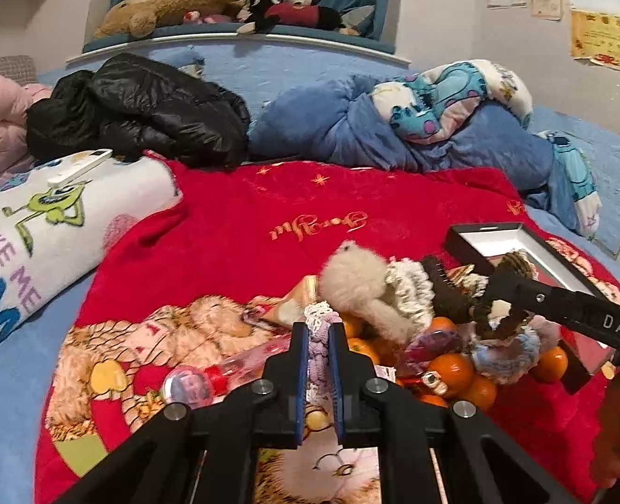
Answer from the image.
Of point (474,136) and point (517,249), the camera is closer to point (517,249).
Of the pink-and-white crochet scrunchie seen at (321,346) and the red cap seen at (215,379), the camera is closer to the pink-and-white crochet scrunchie.
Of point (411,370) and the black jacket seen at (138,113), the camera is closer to point (411,370).
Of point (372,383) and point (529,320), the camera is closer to point (372,383).
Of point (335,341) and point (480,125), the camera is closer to point (335,341).
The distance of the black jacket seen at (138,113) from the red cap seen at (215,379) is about 600 millimeters.
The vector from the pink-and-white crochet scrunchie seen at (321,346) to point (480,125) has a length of 808 millimeters.
